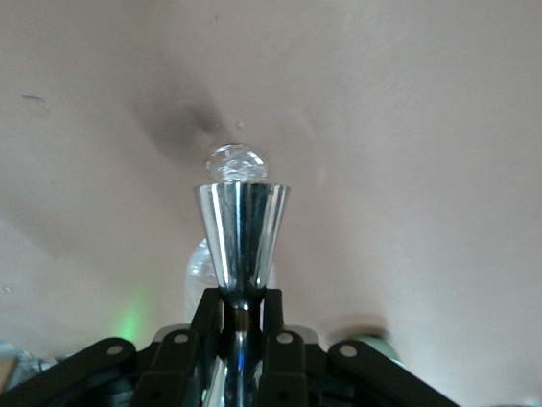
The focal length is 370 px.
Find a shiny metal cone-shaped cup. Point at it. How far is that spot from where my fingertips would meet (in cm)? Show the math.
Where the fingertips would meet: pixel (241, 325), depth ~ 16.4 cm
Shiny metal cone-shaped cup: pixel (241, 213), depth ~ 14.1 cm
Forward = object depth - fingertip depth = 14.1 - 16.4 = -2.3 cm
Right of the fingertips ~ 0.1 cm
Down from the fingertips ~ -5.1 cm
Total distance = sqrt(forward**2 + right**2 + down**2) = sqrt((-2.3)**2 + 0.1**2 + (-5.1)**2) = 5.6 cm
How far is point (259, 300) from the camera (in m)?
0.149
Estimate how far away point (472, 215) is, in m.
0.485
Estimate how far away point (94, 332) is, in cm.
73.9
